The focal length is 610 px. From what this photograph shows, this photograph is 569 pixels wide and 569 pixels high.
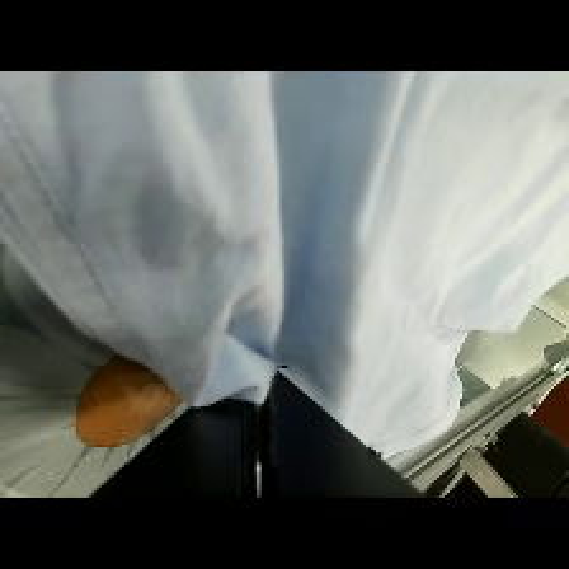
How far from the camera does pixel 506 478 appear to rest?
58.2 centimetres

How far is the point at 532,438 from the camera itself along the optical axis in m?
0.597

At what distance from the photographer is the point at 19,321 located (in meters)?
0.109

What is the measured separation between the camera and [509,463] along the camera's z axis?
1.937ft

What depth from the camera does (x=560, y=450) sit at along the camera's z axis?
0.584 meters
